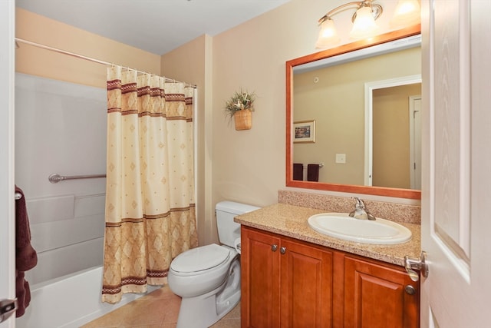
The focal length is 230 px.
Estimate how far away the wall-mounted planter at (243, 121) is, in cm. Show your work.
Edges: (242, 109), (242, 130)
Actual size: about 18.1 cm
Size in the image = 130 - 109 = 21 px
Depth = focal length * actual size / size in the image = 230 * 18.1 / 21 = 198.2 cm
